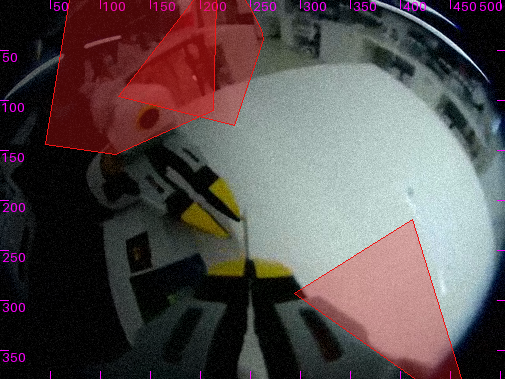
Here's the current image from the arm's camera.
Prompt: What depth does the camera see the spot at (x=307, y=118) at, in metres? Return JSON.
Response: {"value_m": 0.310}

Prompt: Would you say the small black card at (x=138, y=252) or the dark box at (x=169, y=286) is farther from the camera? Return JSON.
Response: {"value": "small black card"}

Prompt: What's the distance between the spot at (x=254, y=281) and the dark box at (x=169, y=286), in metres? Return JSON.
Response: {"value_m": 0.190}

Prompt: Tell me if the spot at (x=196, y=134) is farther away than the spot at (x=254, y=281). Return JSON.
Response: {"value": true}

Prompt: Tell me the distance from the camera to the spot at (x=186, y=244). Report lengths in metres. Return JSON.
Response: {"value_m": 0.223}

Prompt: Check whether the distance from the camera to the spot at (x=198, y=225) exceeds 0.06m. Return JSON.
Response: {"value": true}

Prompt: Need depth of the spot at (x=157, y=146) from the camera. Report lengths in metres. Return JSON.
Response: {"value_m": 0.162}

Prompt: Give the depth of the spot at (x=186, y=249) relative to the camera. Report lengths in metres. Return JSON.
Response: {"value_m": 0.220}

